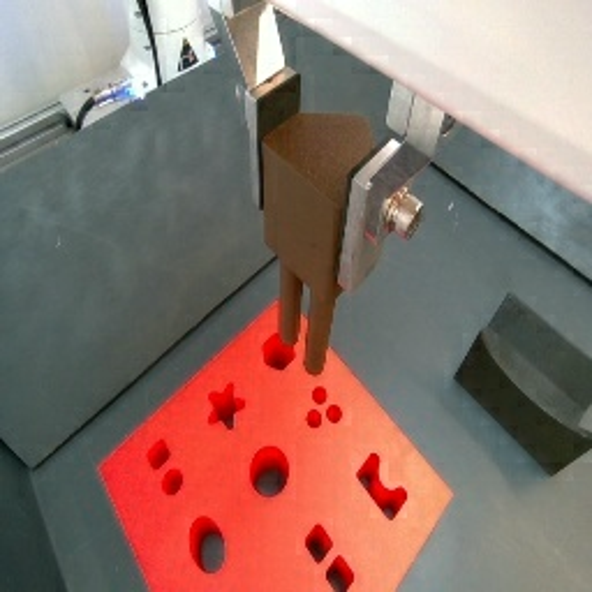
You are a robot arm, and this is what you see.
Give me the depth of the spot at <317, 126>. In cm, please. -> 14.1 cm.
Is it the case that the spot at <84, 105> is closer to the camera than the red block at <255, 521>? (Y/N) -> N.
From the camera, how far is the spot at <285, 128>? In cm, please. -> 13.9 cm.
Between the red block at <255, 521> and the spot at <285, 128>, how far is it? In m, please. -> 0.260 m.
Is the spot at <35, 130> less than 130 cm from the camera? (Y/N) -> Y.
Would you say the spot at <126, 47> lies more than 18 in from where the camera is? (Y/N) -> Y.
